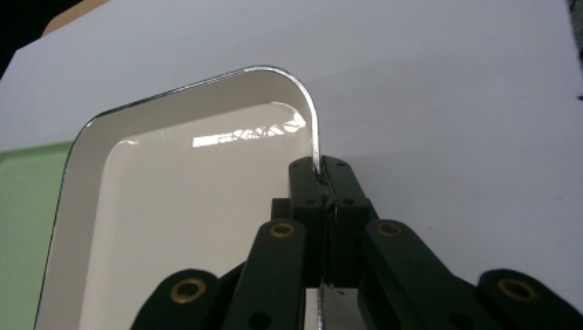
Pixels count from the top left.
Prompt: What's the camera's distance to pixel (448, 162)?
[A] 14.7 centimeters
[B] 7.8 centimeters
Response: A

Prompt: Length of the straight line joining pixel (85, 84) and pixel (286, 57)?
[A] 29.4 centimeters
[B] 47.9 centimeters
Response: A

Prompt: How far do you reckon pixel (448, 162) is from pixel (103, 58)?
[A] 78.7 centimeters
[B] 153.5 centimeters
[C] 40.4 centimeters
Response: C

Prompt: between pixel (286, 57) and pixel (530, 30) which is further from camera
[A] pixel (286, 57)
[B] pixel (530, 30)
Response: A

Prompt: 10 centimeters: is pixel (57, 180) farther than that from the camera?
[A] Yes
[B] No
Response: A

